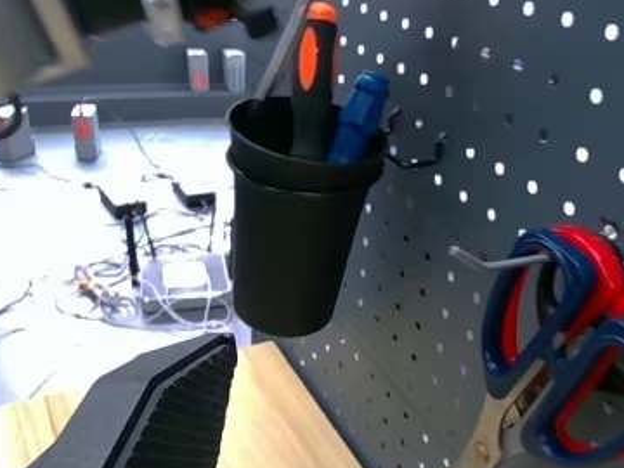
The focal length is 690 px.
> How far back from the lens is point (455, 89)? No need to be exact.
About 33 centimeters.
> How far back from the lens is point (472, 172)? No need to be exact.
About 33 centimeters.
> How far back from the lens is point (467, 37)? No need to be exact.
About 31 centimeters.
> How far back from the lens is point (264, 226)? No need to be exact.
About 34 centimeters.
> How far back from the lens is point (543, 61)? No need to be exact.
About 27 centimeters.
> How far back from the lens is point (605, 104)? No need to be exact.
About 24 centimeters.
